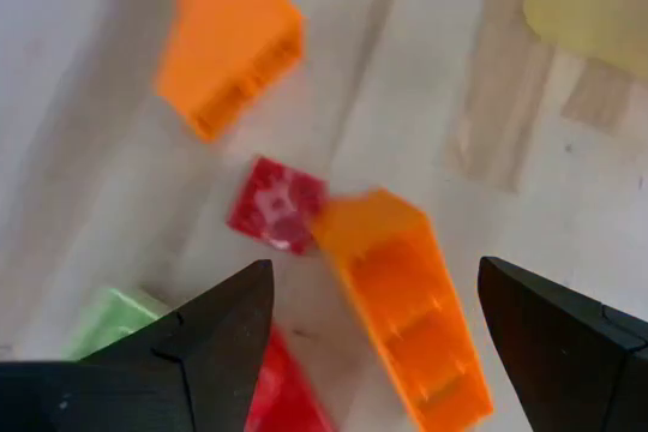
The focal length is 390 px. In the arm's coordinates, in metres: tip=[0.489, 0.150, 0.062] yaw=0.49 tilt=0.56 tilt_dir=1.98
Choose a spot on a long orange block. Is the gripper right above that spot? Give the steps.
Long orange block: pixel (403, 306)
Going straight down, the gripper lands at: (377, 281)
Gap right in the picture ≈ 0.009 m
Gap up in the picture ≈ -0.008 m
Picture right, in the arm's axes = (cos(yaw), sin(yaw)) = (cos(0.49), sin(0.49)) = (0.882, 0.471)
Picture up, in the arm's axes = (-sin(yaw), cos(yaw)) = (-0.471, 0.882)
Move = gap right * picture right + gap up * picture up = 0.009 * (0.882, 0.471) + (-0.008) * (-0.471, 0.882) = (0.012, -0.003) m
New position = tip + move = (0.489, 0.150) + (0.012, -0.003) = (0.501, 0.147) m
Length of the move = sqrt(0.012^2 + (-0.003)^2) = 0.012 m
Lined up (within 0.02 m)? 0.012 < 0.02, so yes
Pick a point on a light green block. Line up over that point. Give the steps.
Light green block: pixel (117, 324)
Going straight down, the gripper lands at: (377, 281)
Gap right in the picture ≈ -0.091 m
Gap up in the picture ≈ -0.015 m
Picture right, in the arm's axes = (cos(yaw), sin(yaw)) = (cos(0.49), sin(0.49)) = (0.882, 0.471)
Picture up, in the arm's axes = (-sin(yaw), cos(yaw)) = (-0.471, 0.882)
Move = gap right * picture right + gap up * picture up = -0.091 * (0.882, 0.471) + (-0.015) * (-0.471, 0.882) = (-0.073, -0.056) m
New position = tip + move = (0.489, 0.150) + (-0.073, -0.056) = (0.416, 0.094) m
Length of the move = sqrt((-0.073)^2 + (-0.056)^2) = 0.092 m
Lined up before the move (within 0.02 m)? 0.092 >= 0.02, so no
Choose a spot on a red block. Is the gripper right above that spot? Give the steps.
Red block: pixel (280, 203)
Going straight down, the gripper lands at: (377, 281)
Gap right in the picture ≈ -0.035 m
Gap up in the picture ≈ 0.031 m
Picture right, in the arm's axes = (cos(yaw), sin(yaw)) = (cos(0.49), sin(0.49)) = (0.882, 0.471)
Picture up, in the arm's axes = (-sin(yaw), cos(yaw)) = (-0.471, 0.882)
Move = gap right * picture right + gap up * picture up = -0.035 * (0.882, 0.471) + 0.031 * (-0.471, 0.882) = (-0.045, 0.011) m
New position = tip + move = (0.489, 0.150) + (-0.045, 0.011) = (0.444, 0.161) m
Length of the move = sqrt((-0.045)^2 + 0.011^2) = 0.046 m
Lined up (within 0.02 m)? 0.046 >= 0.02, so no
